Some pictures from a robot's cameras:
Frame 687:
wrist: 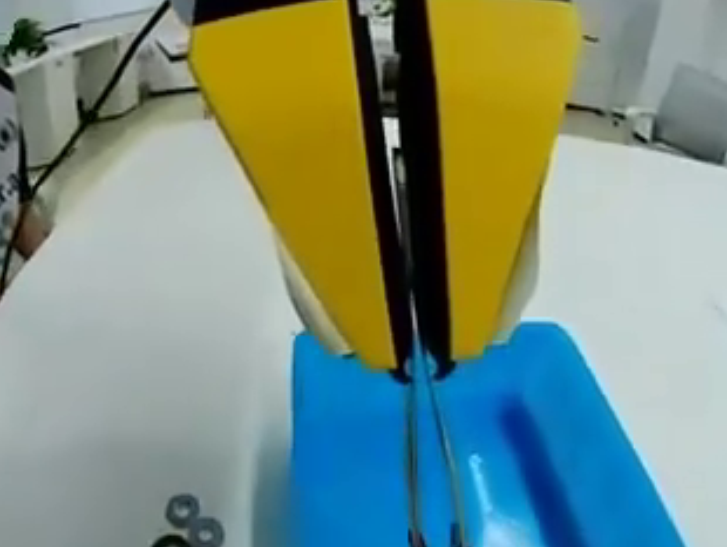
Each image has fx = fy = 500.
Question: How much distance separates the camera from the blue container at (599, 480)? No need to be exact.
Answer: 0.16 m

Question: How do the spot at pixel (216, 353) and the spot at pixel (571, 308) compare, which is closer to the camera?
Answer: The spot at pixel (216, 353)

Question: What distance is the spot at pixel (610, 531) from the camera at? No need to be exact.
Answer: 0.15 m

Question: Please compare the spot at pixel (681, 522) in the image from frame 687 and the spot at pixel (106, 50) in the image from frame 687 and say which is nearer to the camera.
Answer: The spot at pixel (681, 522) in the image from frame 687

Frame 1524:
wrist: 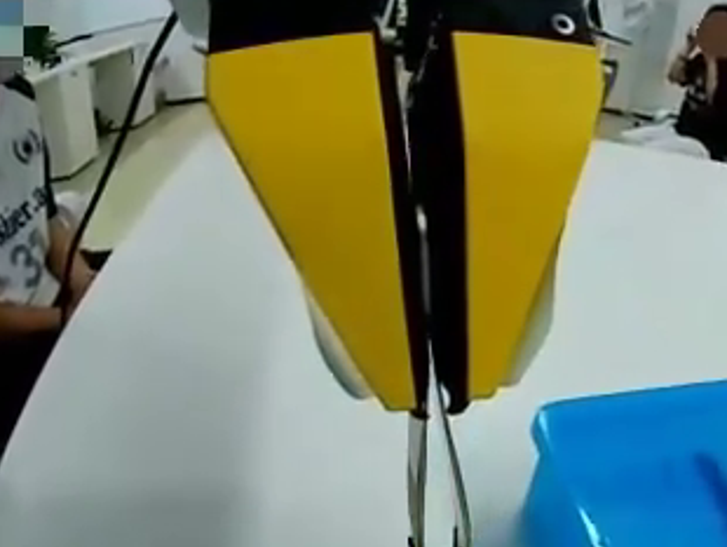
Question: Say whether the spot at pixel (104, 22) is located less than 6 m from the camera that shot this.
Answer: Yep

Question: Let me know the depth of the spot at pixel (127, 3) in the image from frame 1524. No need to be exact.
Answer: 3.39 m

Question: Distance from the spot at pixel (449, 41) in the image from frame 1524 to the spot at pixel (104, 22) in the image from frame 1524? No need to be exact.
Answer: 4.60 m

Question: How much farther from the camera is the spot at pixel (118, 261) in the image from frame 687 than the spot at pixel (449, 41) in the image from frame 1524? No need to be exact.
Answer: 0.30 m

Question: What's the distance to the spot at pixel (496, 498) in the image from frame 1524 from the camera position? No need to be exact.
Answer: 0.18 m

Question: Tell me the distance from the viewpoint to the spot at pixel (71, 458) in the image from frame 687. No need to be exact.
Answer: 0.20 m

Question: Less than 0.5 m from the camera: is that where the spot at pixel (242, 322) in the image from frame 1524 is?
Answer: Yep

